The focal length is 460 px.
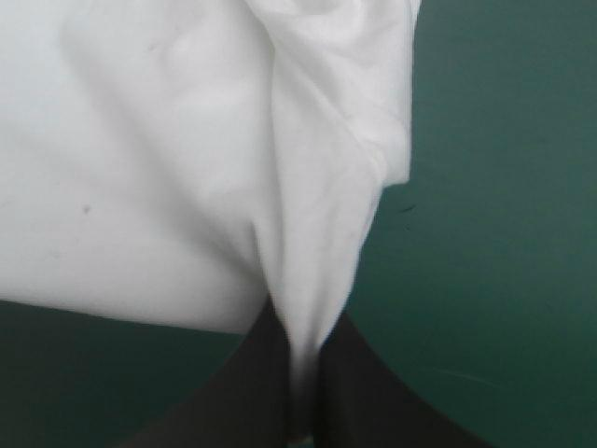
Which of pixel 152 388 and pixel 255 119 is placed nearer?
pixel 255 119

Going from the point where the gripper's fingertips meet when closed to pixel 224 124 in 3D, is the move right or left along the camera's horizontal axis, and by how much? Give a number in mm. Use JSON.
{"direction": "left", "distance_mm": 34}

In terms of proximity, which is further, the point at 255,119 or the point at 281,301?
the point at 255,119

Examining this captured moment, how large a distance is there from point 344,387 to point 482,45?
18.4cm

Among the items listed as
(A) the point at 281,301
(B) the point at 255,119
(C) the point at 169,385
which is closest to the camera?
(A) the point at 281,301

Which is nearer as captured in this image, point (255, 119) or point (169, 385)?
point (255, 119)

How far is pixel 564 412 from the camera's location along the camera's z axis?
0.242 meters

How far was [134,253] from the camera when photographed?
219 mm

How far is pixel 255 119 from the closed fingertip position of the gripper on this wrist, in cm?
10.6

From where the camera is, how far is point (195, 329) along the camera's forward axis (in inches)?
9.23

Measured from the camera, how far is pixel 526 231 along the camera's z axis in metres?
0.225

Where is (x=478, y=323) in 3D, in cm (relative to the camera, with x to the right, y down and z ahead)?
(9.1, 6.1, 23.4)

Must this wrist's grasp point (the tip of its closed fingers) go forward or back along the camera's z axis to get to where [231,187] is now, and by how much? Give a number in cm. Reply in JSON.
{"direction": "forward", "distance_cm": 7.8}

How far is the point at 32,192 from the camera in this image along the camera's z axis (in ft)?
0.706

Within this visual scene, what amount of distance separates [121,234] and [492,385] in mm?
201

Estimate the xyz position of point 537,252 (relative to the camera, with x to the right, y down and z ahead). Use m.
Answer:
(0.117, 0.024, 0.227)

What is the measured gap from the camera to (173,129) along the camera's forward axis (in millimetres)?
204

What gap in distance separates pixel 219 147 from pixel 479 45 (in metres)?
0.126

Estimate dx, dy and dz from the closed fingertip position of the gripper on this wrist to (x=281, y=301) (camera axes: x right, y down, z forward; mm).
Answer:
(-5, -9, -14)

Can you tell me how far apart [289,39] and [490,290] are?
154 millimetres

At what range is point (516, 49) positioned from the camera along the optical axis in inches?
8.25

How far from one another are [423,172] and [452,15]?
0.233 ft

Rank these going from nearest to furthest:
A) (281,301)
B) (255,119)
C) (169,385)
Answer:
(281,301), (255,119), (169,385)

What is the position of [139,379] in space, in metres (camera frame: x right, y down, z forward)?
(-0.082, 0.092, 0.242)

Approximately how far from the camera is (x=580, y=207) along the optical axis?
0.222 m

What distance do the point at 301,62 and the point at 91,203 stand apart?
0.384ft

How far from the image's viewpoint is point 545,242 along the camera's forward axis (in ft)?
0.741
